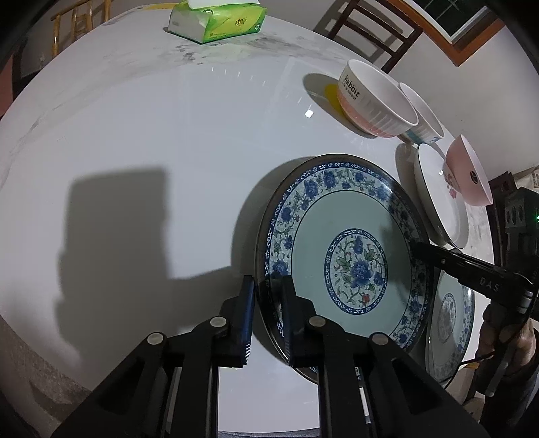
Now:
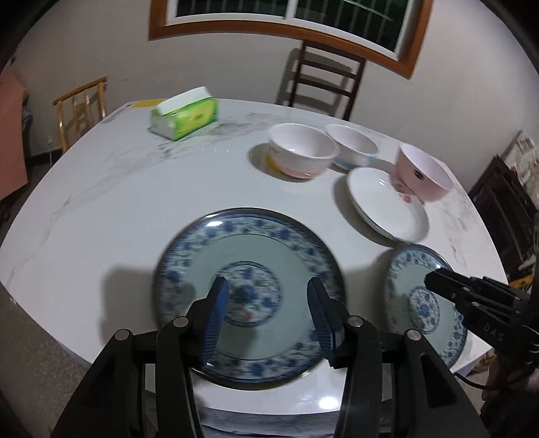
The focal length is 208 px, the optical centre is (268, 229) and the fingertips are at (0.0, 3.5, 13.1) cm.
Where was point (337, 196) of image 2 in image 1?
[401, 167]
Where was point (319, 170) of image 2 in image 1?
[392, 133]
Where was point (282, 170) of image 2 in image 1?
[348, 115]
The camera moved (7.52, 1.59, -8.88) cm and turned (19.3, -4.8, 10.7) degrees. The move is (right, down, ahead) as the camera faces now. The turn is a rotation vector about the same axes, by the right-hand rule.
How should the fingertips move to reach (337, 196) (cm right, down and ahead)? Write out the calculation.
Same point in image 1: (401, 167)
Lens distortion: too large to triangulate
Depth by eye ≈ 32.8 cm
Right of the camera ≈ 11.4 cm
Down from the camera ≈ -5.4 cm
Offset = (right, down, depth) − fingertips = (11.4, -5.4, 32.8) − (0.0, 3.5, 13.1) = (11.4, -8.9, 19.7) cm
If I closed now, would that point be between the fingertips? no
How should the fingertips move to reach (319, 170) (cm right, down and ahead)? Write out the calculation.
Same point in image 1: (392, 133)
Lens distortion: too large to triangulate
Depth by eye ≈ 30.5 cm
Right of the camera ≈ 7.8 cm
Down from the camera ≈ -9.0 cm
Offset = (right, down, depth) − fingertips = (7.8, -9.0, 30.5) − (0.0, 3.5, 13.1) = (7.8, -12.5, 17.4) cm
If I closed now, would that point be between the fingertips? no
